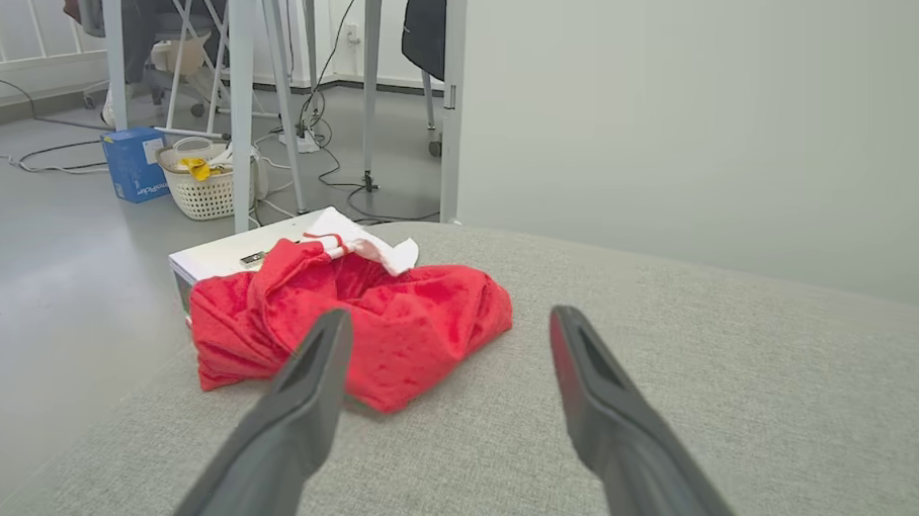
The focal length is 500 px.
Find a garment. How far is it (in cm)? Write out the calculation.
Pixel: (267, 317)
Edges: (190, 306), (484, 344)
Size in pixels = √((484 - 190)² + (344 - 306)²) = 296 px
Real size ≈ 17.0 cm
Depth = focal length × real size / size in pixels = 500 × 17.0 / 296 = 28.7 cm
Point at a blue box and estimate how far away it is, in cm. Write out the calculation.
Pixel: (133, 145)
Edges: (130, 128), (144, 201)
Size in pixels = √((144 - 130)² + (201 - 128)²) = 74 px
Real size ≈ 19.6 cm
Depth = focal length × real size / size in pixels = 500 × 19.6 / 74 = 132.4 cm
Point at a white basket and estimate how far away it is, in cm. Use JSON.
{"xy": [204, 197], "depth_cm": 123.9}
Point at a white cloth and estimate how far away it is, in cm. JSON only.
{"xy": [344, 243], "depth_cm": 31.1}
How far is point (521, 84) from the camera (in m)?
0.64
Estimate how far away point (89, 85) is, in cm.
238.7
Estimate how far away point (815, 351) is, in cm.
31.5
